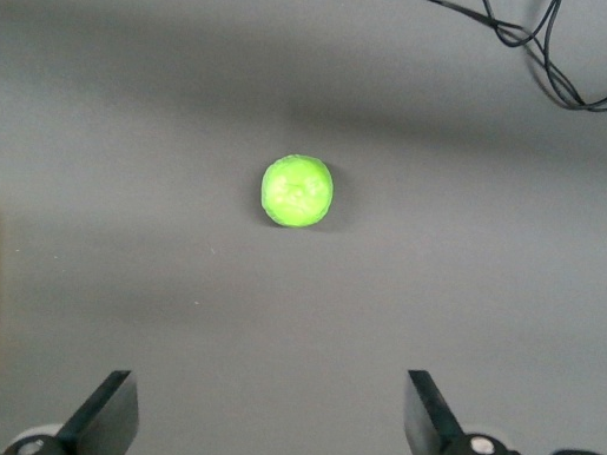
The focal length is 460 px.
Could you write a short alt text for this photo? A bright green round object sits on a plain grey surface between a robot gripper's fingers and some dark cables.
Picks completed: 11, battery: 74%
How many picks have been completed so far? So far, 11 picks have been completed.
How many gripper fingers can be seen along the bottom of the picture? Two fingers
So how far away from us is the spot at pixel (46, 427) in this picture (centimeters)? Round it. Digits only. 53
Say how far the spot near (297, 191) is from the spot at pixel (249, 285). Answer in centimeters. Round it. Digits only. 14
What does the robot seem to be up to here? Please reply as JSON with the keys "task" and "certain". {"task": "possibly reaching to pick up the round object", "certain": false}
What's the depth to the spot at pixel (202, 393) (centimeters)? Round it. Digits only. 53
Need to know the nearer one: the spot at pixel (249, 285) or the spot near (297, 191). spot near (297, 191)
